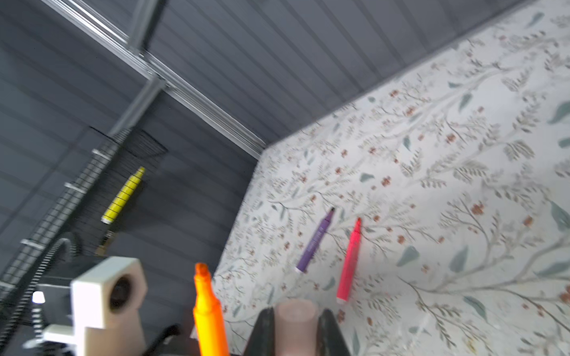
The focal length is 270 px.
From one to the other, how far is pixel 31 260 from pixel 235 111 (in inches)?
22.98

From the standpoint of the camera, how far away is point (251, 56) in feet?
2.211

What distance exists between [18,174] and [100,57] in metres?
0.331

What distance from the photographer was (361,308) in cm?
35.3

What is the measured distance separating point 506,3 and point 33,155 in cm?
95.7

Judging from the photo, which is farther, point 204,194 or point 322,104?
point 204,194

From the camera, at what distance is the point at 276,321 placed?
0.086m

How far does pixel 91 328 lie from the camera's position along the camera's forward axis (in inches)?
6.58

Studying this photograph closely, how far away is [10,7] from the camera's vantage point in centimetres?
63.9

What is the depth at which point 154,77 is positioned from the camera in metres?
0.783

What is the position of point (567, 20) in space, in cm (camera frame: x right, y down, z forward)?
(35.6, -18.5, 31.7)

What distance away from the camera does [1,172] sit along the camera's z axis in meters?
0.578

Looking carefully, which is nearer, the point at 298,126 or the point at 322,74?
the point at 322,74

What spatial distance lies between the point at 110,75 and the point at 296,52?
50.4 centimetres

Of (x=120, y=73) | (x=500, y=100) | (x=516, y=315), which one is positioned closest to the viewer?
(x=516, y=315)

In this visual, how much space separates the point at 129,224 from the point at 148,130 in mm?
242

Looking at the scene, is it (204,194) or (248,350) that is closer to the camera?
(248,350)

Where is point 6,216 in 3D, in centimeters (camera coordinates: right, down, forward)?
(-55.7, 7.2, 56.9)

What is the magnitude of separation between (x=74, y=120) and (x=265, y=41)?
0.491m

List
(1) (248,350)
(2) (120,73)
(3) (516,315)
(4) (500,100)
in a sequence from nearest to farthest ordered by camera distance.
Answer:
(1) (248,350) < (3) (516,315) < (4) (500,100) < (2) (120,73)

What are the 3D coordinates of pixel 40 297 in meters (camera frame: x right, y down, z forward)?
(-0.150, 0.069, 0.175)

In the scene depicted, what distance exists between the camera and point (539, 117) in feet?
0.955

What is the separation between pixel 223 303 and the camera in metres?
0.633
